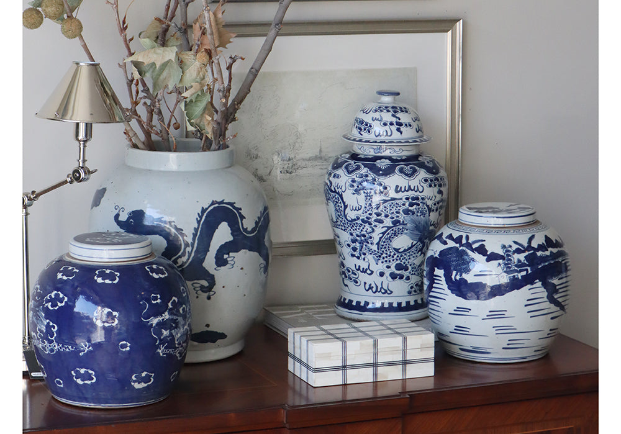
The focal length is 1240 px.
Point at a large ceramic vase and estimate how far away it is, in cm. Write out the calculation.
Pixel: (384, 212)
Edge pixels: (380, 318), (390, 90)
Size in the image = sqrt((390 - 380)^2 + (318 - 90)^2) = 228 px
True size ≈ 43.4 cm
Depth = focal length * true size / size in the image = 1240 * 43.4 / 228 = 236.0 cm
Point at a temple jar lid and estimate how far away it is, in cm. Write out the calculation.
Pixel: (387, 123)
Edge pixels: (353, 122), (421, 123)
Size in the image = sqrt((421 - 353)^2 + (123 - 122)^2) = 68 px
True size ≈ 13.0 cm
Depth = focal length * true size / size in the image = 1240 * 13.0 / 68 = 237.1 cm
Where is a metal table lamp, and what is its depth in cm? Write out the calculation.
Pixel: (81, 111)
Edge pixels: (31, 374), (94, 64)
Size in the image = sqrt((94 - 31)^2 + (374 - 64)^2) = 316 px
True size ≈ 52.8 cm
Depth = focal length * true size / size in the image = 1240 * 52.8 / 316 = 207.2 cm
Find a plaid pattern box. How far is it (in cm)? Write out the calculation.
Pixel: (360, 352)
Edge pixels: (289, 354), (433, 348)
Size in the image = sqrt((433 - 289)^2 + (354 - 348)^2) = 144 px
True size ≈ 25.0 cm
Depth = focal length * true size / size in the image = 1240 * 25.0 / 144 = 215.3 cm
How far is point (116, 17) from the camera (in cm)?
225.9
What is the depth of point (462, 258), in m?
2.192
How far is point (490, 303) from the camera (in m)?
2.178
